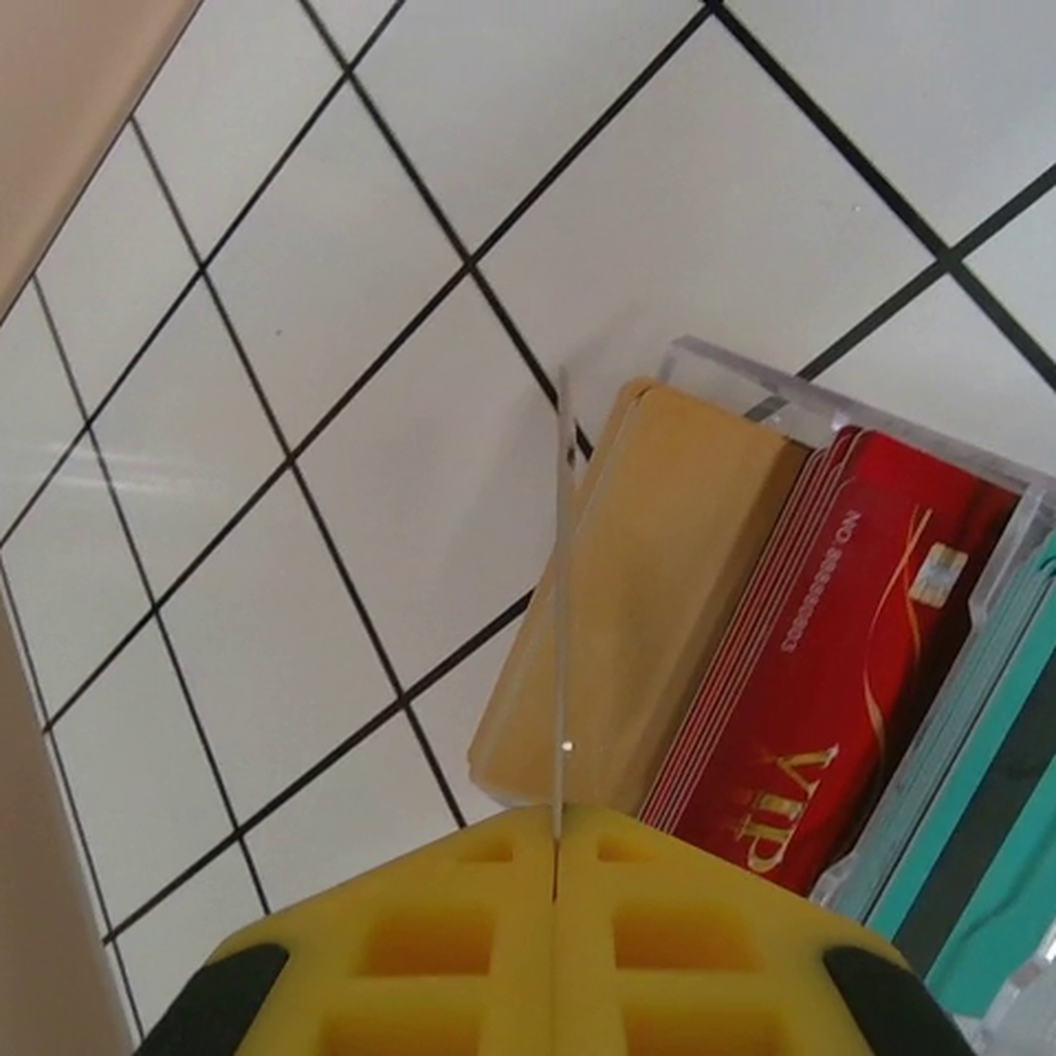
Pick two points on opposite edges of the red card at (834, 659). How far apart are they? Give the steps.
True size: about 3.7 cm
Edges: (737, 613), (928, 704)
Apparent size = sqrt((928 - 737)^2 + (704 - 613)^2) = 212 px
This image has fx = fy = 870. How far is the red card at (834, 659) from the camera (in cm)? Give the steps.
Distance from the camera = focal length * true size / apparent size = 870 * 3.7 / 212 = 15.2 cm
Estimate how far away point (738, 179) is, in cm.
22.6
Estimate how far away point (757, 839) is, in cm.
16.1
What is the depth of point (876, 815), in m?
0.154
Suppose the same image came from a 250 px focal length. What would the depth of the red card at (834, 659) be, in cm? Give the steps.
Distance from the camera = focal length * true size / apparent size = 250 * 3.7 / 212 = 4.4 cm
